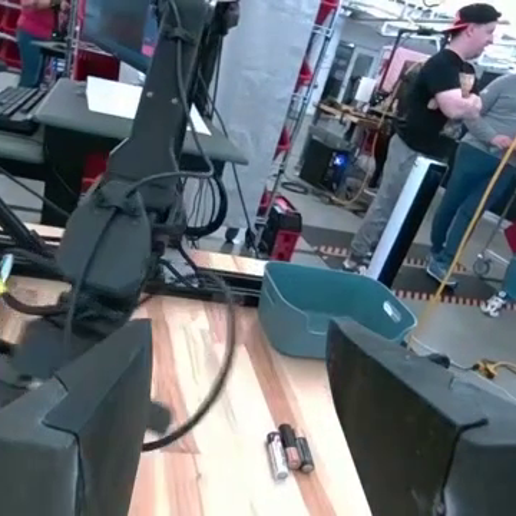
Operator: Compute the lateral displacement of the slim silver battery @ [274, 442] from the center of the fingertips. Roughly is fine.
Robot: 7 cm to the right
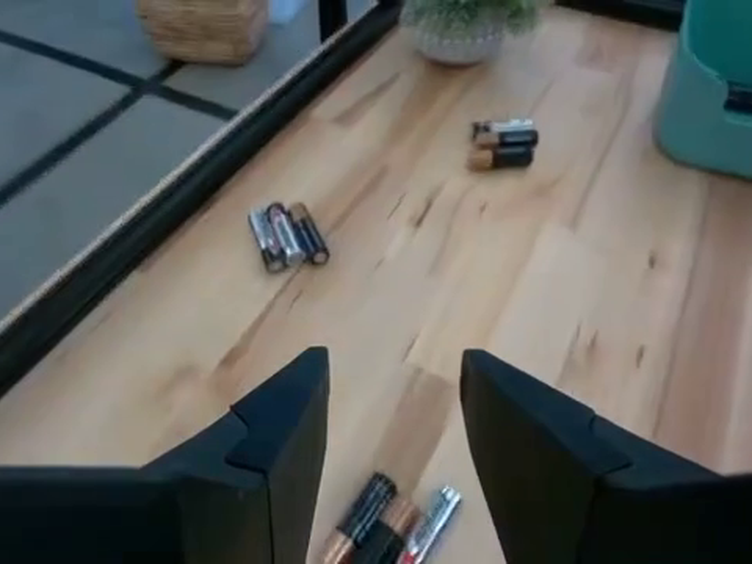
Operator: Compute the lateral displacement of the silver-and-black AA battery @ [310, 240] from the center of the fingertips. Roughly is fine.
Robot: 4 cm to the left
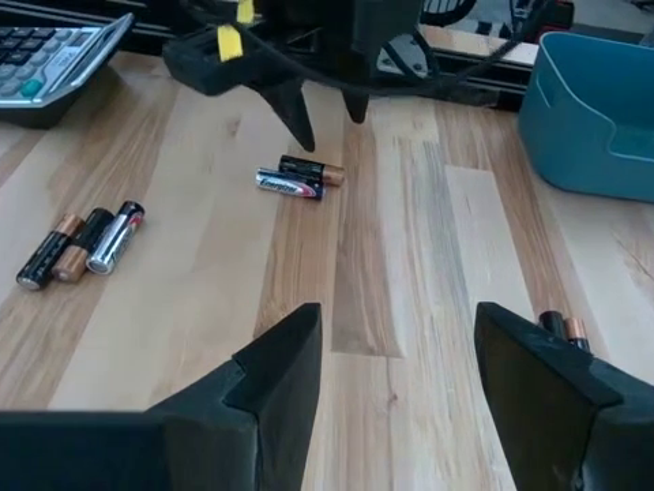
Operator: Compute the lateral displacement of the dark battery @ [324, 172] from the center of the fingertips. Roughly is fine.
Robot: 3 cm to the left
